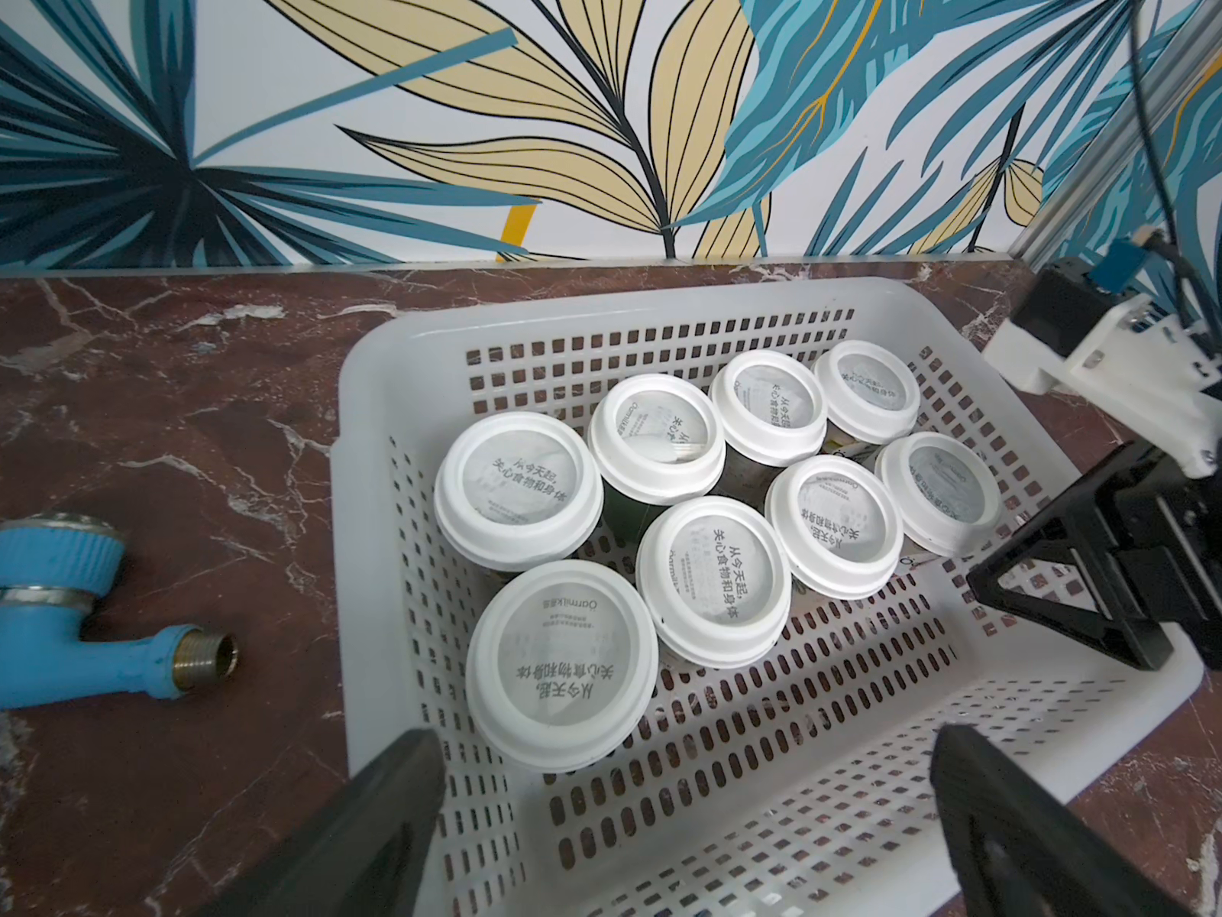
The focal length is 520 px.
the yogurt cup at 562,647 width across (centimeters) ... 6.9
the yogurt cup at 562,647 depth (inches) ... 7.9
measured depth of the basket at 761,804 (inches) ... 9.7
